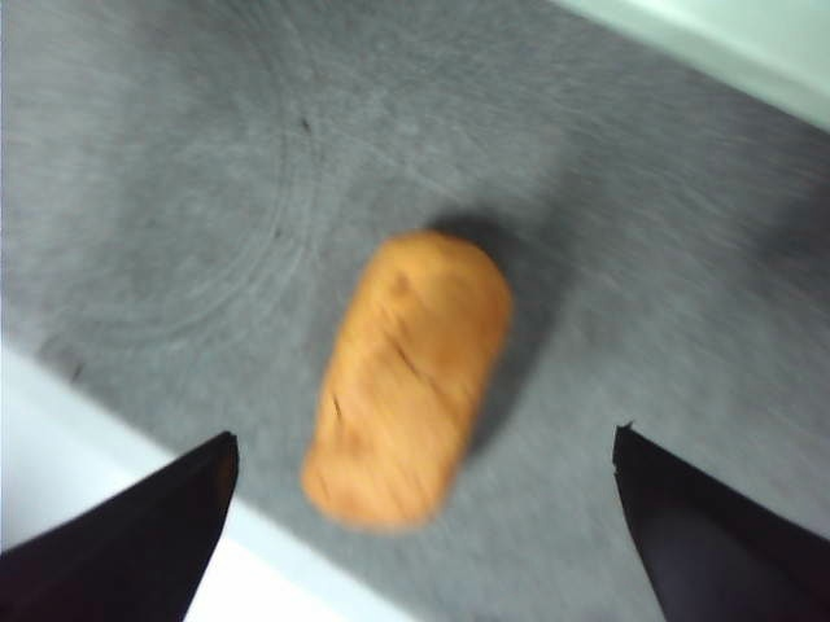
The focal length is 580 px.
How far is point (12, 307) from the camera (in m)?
0.250
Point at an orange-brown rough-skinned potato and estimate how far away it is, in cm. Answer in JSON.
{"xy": [428, 316], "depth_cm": 16.2}
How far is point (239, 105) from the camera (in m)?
0.214
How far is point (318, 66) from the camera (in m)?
0.205
